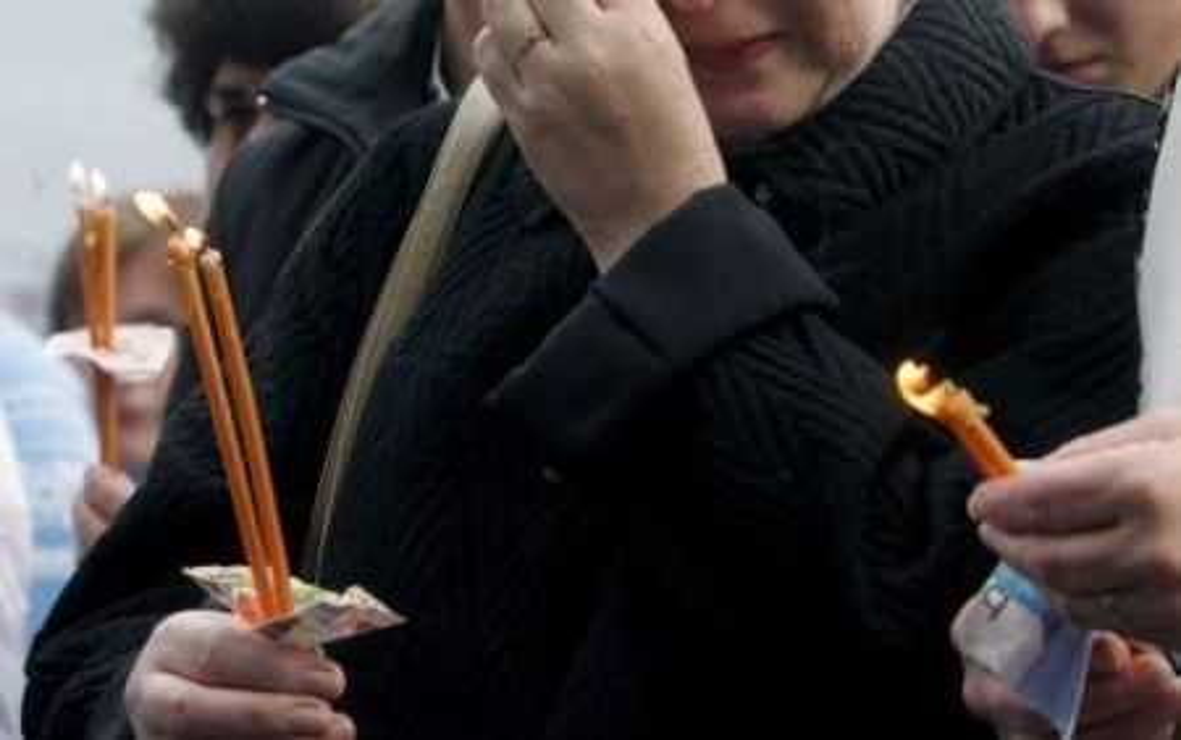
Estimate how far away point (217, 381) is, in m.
3.865
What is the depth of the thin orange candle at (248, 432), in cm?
386.5
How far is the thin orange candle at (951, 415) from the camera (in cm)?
332.1
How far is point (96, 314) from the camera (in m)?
5.380
